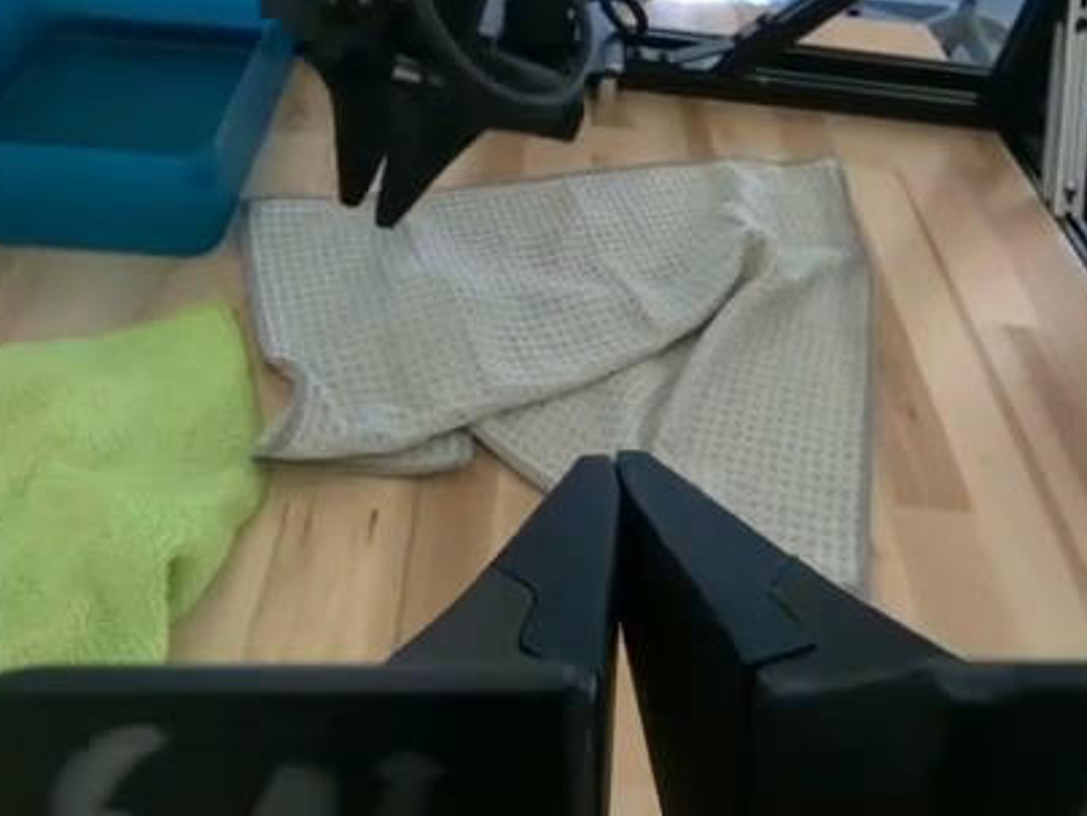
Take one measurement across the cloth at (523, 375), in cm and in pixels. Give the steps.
Physical size ≈ 29.8 cm
Opposite edges: (286, 375), (870, 375)
Size in the image = 870 − 286 = 584 px
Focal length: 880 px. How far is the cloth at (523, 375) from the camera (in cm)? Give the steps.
Depth = focal length × physical size / size in the image = 880 × 29.8 / 584 = 44.9 cm
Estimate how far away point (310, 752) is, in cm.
3.6
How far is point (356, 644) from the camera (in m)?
0.324
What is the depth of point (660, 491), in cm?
9.2
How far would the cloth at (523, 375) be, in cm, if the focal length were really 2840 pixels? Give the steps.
Depth = focal length × physical size / size in the image = 2840 × 29.8 / 584 = 144.9 cm
